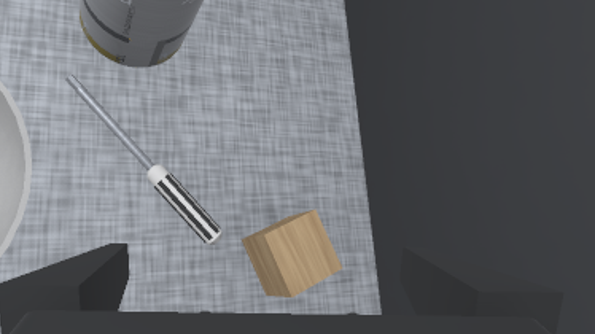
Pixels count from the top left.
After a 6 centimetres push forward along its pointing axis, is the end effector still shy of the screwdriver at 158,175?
yep

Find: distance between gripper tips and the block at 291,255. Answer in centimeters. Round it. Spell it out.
thirteen centimetres

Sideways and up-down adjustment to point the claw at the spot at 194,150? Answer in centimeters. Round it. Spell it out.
four centimetres left and zero centimetres up

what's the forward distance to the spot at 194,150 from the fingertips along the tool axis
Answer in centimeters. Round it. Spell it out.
sixteen centimetres

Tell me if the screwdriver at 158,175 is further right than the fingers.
nope

